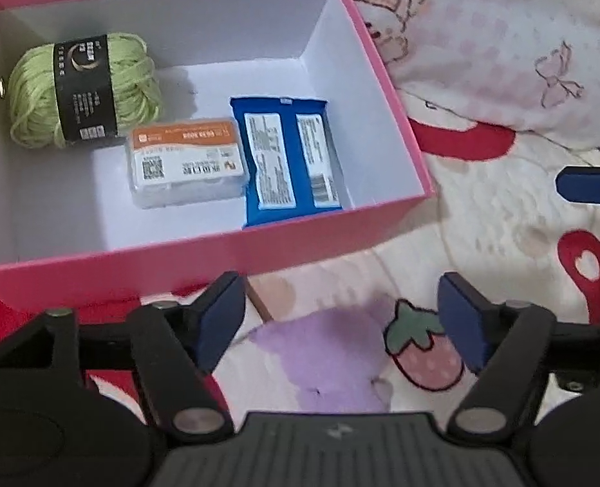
From where the picture was taken, the surface at column 505, row 215 is about 44.1 cm away.
Weighing the green yarn ball at pixel column 84, row 91 against the blue packet at pixel column 290, row 160 for camera distance, the nearer is the green yarn ball.
The image puts the bed cover at pixel column 492, row 223 at a depth of 43.4 cm.
The distance from the camera to the surface at column 96, row 311 comes out to 32.2 cm.
The surface at column 111, row 35 appears at a camera distance of 32.4 cm.
